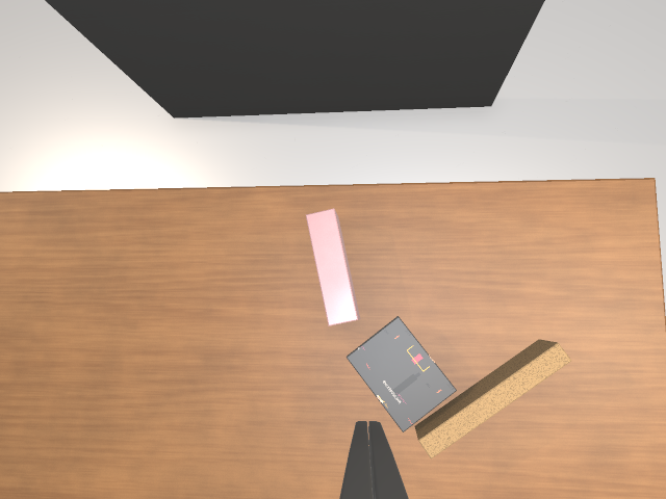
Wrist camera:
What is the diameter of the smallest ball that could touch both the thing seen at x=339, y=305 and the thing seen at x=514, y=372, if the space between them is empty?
0.098m
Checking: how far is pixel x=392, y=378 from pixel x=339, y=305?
0.072m
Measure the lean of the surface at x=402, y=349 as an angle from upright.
90 deg
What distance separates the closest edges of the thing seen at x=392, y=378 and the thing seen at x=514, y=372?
0.007m
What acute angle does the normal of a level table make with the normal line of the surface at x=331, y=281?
0 deg
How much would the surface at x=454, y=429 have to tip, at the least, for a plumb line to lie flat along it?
90 deg
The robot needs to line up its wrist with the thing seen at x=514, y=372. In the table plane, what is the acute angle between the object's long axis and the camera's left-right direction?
35 deg
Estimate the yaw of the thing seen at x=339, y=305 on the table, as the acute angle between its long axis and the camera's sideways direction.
78 deg
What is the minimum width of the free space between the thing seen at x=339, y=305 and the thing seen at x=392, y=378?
0.017m
